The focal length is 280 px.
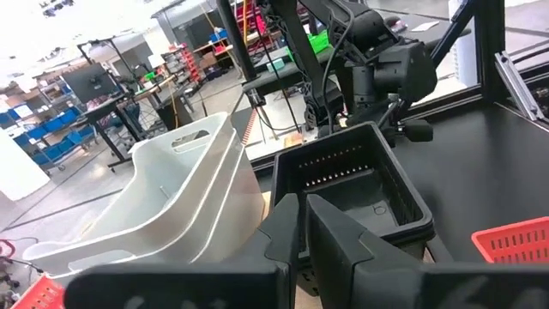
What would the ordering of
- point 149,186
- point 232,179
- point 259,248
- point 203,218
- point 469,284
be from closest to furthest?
1. point 469,284
2. point 259,248
3. point 203,218
4. point 232,179
5. point 149,186

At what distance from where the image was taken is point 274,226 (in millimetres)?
76

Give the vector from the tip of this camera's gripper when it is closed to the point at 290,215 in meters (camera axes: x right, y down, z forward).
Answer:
(-0.006, -0.002, -0.026)

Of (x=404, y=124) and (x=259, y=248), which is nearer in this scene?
(x=259, y=248)

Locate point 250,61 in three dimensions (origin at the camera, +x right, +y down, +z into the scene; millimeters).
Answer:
(-99, -365, 1061)

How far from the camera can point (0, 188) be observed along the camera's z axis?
13.130ft

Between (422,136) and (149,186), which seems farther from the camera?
(422,136)

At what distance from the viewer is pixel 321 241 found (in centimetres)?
8.0

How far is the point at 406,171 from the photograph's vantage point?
0.528 m

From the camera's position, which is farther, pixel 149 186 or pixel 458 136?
pixel 458 136

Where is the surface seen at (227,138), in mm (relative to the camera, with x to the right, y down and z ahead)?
(-53, -20, 300)

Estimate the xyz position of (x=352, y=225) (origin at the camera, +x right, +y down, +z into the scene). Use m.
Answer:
(0.021, 0.019, 0.077)

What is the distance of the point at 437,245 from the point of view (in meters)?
0.379

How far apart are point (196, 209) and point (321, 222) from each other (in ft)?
0.490

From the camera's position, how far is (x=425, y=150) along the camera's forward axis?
0.556 meters

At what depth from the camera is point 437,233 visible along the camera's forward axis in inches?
15.58

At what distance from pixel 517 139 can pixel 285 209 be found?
0.579 meters

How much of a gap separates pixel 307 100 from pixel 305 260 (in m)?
0.492

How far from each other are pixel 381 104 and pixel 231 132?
26.1cm

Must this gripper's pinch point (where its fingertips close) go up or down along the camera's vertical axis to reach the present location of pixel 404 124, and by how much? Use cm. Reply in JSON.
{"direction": "up", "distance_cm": 7.2}

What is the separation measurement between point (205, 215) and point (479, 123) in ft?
1.947

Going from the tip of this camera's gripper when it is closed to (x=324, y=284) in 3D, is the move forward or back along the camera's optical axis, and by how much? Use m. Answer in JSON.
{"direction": "back", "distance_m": 0.031}

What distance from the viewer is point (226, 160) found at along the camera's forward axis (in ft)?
0.919

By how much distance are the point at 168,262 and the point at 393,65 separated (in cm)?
36.8

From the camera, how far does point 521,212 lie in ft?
1.223

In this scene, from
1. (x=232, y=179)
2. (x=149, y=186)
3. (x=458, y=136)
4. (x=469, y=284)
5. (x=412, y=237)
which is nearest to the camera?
(x=469, y=284)

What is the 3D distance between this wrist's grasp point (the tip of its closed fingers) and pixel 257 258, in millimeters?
53
